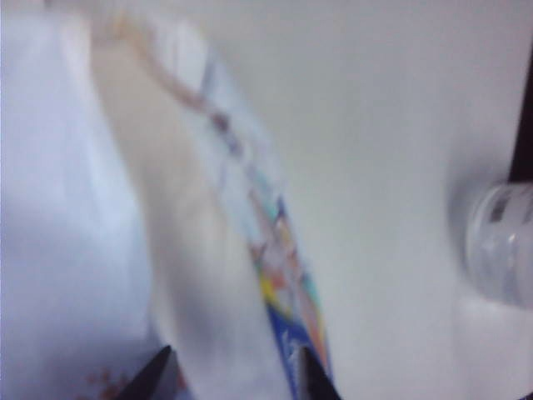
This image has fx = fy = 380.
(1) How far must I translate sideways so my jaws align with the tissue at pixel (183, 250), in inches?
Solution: 1.2 to the left
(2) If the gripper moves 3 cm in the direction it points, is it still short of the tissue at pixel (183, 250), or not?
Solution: Yes.
